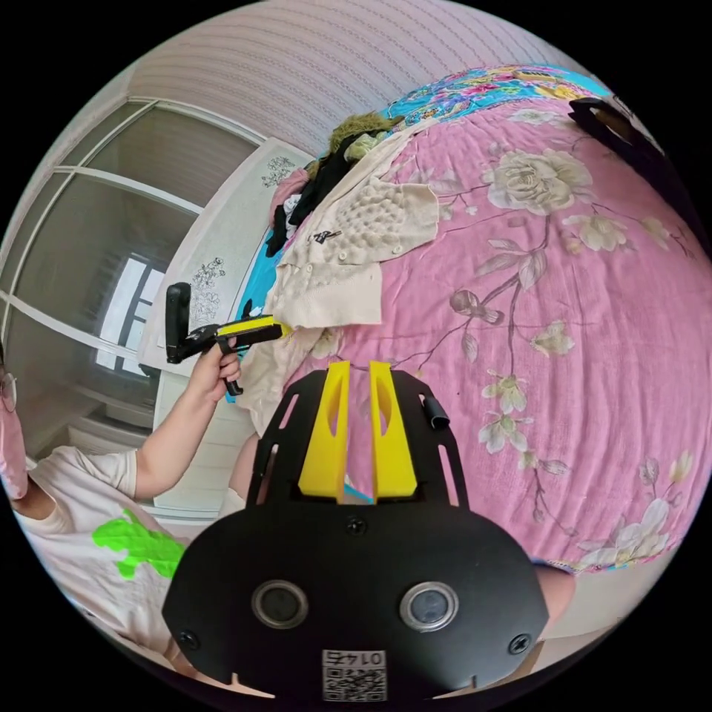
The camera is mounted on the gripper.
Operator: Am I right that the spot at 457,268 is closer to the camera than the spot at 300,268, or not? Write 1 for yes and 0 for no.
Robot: 1
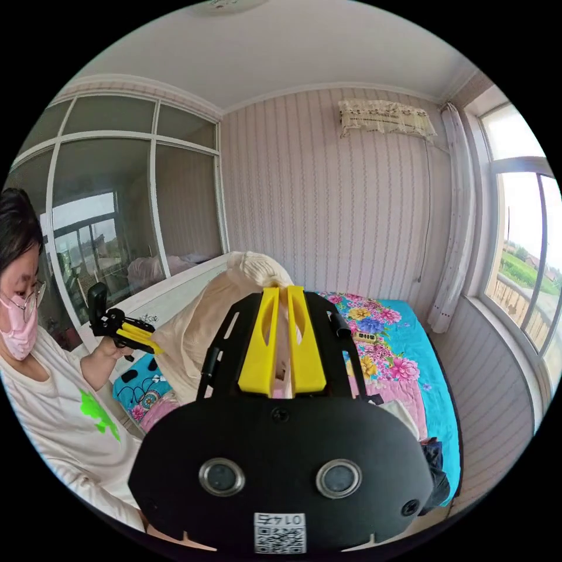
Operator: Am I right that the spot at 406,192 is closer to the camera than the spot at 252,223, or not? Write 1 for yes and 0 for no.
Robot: 1
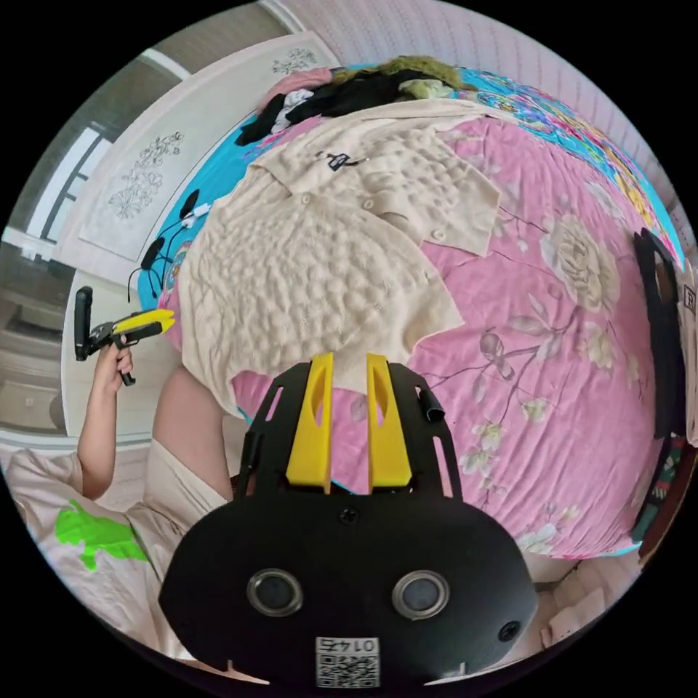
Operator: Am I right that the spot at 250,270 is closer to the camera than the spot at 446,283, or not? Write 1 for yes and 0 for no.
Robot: 0
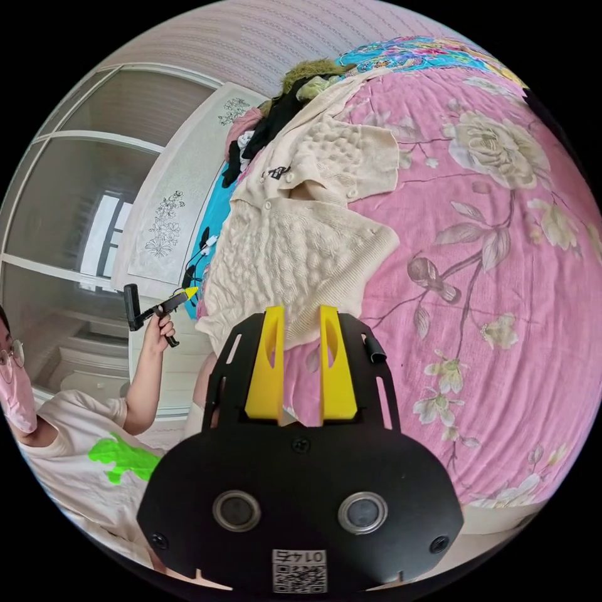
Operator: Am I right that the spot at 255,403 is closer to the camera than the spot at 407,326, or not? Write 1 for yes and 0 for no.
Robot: 1
